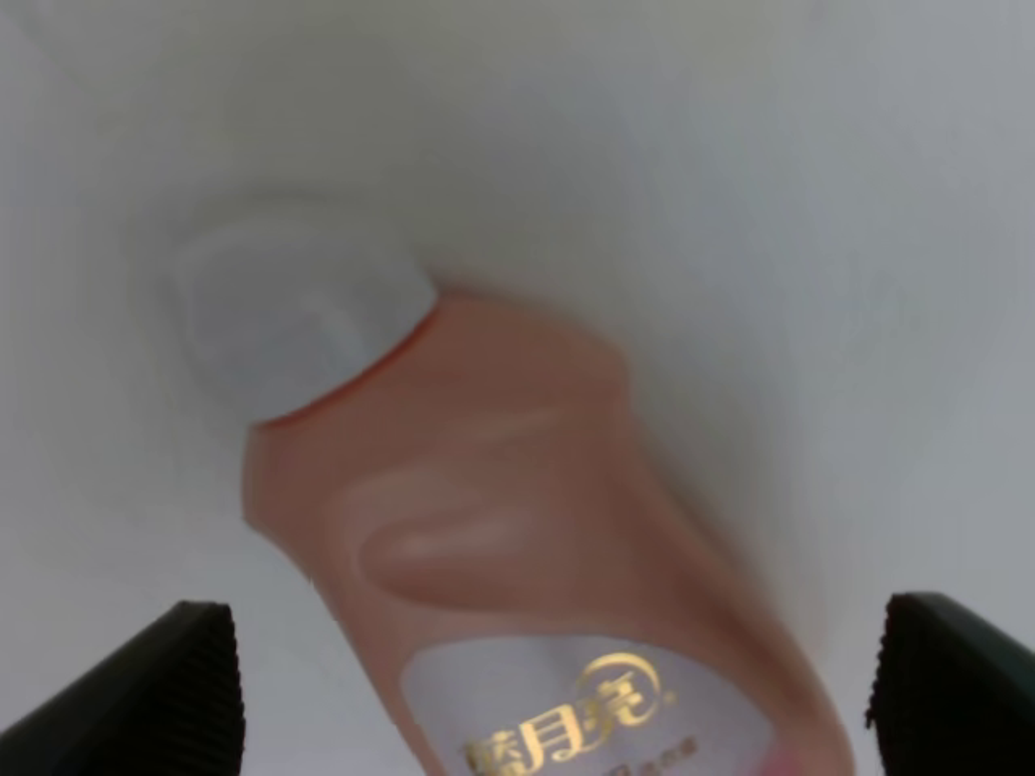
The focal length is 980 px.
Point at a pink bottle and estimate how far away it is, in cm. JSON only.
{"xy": [534, 535], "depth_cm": 12.2}
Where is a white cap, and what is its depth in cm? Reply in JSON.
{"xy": [299, 312], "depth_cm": 11.8}
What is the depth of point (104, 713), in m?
0.086
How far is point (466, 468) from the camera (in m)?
0.120
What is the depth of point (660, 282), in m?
0.135
